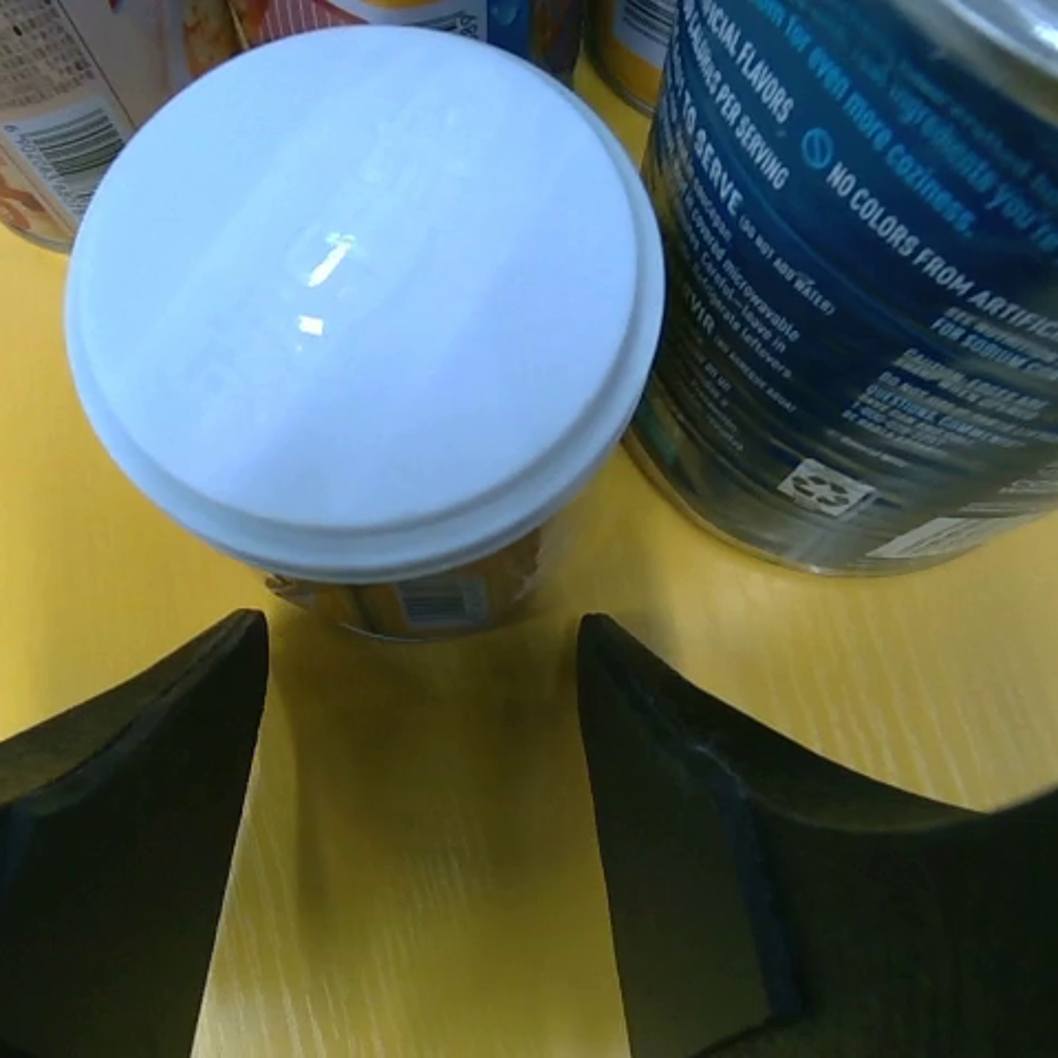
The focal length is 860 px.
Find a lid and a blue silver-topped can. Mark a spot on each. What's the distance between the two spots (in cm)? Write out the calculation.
Lid: at (366, 276), depth ≈ 9.0 cm
Blue silver-topped can: at (911, 192), depth ≈ 6.7 cm
Difference across the image ≈ 4.5 cm
Depth difference = 9.0 − 6.7 = 2.3 cm
Total distance = √(difference across the image² + depth difference²) = √(4.5² + 2.3²) = 5.1 cm
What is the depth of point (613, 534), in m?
0.16
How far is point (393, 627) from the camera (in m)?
0.14
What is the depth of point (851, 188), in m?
0.07
